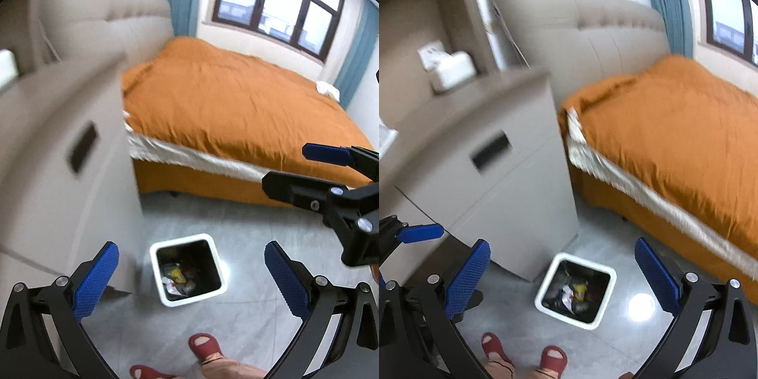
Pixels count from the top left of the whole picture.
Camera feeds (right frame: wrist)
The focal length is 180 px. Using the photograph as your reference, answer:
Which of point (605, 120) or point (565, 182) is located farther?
point (605, 120)

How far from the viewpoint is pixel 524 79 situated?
252mm

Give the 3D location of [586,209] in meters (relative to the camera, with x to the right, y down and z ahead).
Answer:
(0.105, 0.112, 1.023)

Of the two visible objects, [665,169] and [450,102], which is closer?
[450,102]

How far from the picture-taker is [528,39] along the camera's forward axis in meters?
0.434

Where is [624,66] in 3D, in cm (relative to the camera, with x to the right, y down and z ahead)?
(31.3, -66.9, 77.4)

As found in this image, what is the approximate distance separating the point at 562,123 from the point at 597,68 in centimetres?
35.0

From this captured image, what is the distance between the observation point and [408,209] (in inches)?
7.78

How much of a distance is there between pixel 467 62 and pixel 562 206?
1.758ft

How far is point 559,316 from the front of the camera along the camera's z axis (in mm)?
440

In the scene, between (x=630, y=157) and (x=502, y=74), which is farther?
(x=630, y=157)

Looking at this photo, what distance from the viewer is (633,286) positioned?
2.358 feet

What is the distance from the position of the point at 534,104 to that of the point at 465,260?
0.308 metres

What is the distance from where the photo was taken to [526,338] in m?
0.603

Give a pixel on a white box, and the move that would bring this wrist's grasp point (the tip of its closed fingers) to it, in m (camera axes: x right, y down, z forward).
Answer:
(451,71), offset (-0.294, -0.347, 0.188)

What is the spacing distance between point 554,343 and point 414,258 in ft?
2.304

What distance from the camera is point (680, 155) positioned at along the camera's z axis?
0.476 m

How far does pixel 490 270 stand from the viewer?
840mm
